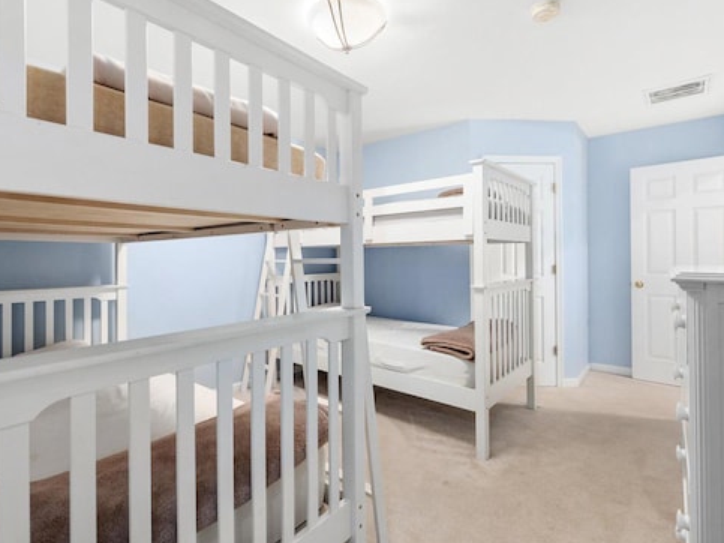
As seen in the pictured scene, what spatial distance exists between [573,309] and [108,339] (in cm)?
377

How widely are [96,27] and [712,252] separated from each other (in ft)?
15.3

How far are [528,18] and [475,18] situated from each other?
26 centimetres

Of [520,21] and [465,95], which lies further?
[465,95]

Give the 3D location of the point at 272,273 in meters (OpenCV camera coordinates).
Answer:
(-0.73, 0.01, 3.12)

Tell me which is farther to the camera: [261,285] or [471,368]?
[261,285]

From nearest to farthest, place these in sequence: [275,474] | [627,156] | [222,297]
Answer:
[275,474], [222,297], [627,156]

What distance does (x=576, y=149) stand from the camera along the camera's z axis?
372cm

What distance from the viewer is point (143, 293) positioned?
8.71 ft

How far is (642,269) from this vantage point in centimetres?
379

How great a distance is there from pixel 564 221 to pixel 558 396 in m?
1.50

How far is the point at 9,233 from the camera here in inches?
64.7

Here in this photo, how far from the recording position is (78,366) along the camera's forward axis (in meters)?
0.63

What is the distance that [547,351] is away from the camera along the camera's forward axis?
3629 mm

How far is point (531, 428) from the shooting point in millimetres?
2668

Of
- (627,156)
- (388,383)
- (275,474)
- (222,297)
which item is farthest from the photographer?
(627,156)

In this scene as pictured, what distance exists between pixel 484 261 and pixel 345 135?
4.36 feet

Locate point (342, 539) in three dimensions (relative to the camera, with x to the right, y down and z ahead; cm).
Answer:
(-7, 82, 124)

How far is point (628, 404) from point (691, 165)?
6.80 ft

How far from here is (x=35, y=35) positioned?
191 centimetres

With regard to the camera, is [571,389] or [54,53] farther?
[571,389]

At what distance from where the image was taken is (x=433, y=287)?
379cm

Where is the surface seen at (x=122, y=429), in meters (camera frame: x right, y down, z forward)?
(-0.84, 0.55, 1.34)
